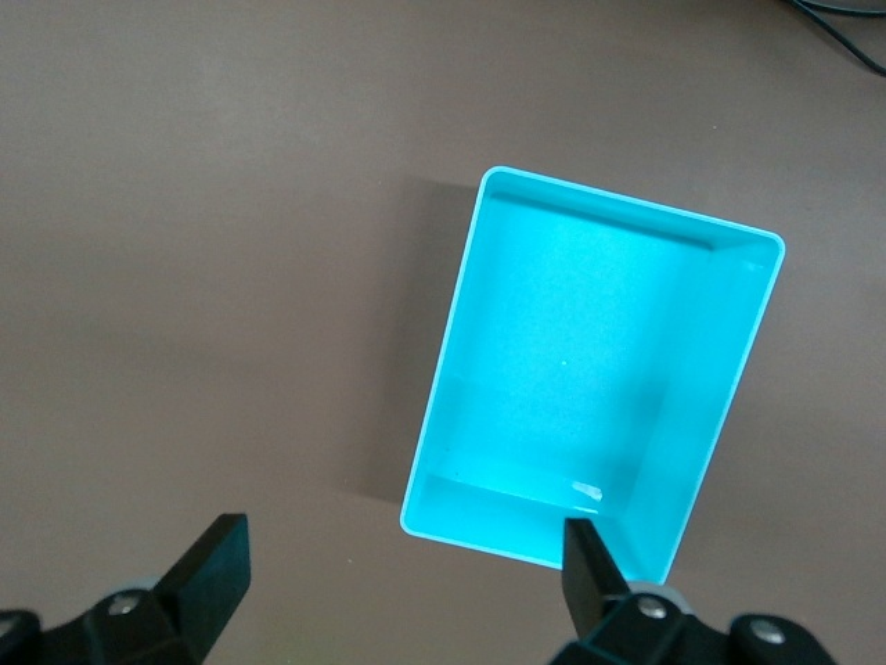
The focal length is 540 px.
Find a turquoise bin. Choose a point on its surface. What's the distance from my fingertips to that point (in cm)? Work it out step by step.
Where the fingertips would meet: at (411, 529), depth ≈ 16.4 cm
Turquoise bin: at (607, 311), depth ≈ 52.7 cm
Ahead = object depth − fingertip depth = 52.7 − 16.4 = 36.3 cm
Right of the fingertips ≈ 16.9 cm
Down from the fingertips ≈ -8.3 cm
Total distance = √(ahead² + right² + down²) = √(36.3² + 16.9² + (-8.3)²) = 40.9 cm
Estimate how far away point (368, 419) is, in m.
0.560
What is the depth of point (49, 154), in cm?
52.4
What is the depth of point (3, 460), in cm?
58.9
